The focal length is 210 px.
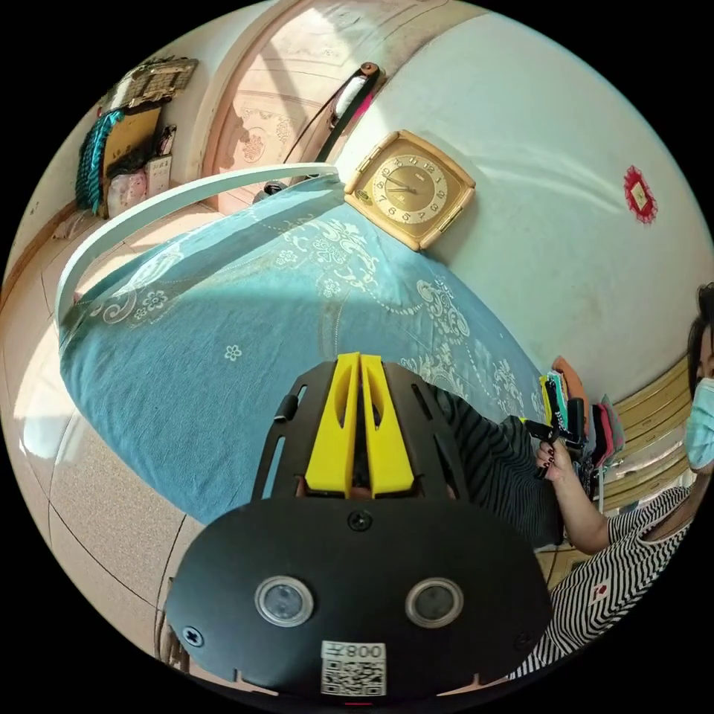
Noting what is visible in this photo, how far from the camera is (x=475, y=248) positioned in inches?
35.31

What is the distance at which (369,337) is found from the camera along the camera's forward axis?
1.673 feet

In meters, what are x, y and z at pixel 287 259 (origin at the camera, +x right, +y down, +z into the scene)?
(-0.193, -0.266, 0.484)

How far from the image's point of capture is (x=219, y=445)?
9.89 inches

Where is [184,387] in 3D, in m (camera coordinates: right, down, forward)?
(-0.276, 0.040, 0.255)

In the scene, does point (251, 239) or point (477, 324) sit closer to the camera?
point (251, 239)

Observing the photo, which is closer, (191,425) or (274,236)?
(191,425)

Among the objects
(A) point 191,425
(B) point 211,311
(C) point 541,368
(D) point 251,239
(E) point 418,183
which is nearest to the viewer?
(A) point 191,425

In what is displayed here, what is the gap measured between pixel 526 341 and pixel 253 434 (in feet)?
5.10

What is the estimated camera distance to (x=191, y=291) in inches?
12.57

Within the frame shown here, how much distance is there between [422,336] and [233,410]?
1.765 feet

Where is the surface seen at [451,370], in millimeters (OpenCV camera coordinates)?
(283, 25, 629)

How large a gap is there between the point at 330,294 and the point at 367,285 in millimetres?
140

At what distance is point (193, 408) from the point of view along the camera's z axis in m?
0.25

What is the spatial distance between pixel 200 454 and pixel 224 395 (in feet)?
0.33

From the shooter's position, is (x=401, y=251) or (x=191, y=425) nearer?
(x=191, y=425)

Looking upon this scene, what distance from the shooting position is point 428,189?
2.330 feet

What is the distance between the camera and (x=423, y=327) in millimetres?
650

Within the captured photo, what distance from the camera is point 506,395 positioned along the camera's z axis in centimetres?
77.8

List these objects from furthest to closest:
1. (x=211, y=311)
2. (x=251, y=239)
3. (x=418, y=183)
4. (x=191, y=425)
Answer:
(x=418, y=183) > (x=251, y=239) > (x=211, y=311) > (x=191, y=425)

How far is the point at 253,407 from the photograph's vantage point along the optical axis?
30.6cm

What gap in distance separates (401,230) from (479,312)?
0.57 meters

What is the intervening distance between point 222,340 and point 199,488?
24.5 centimetres
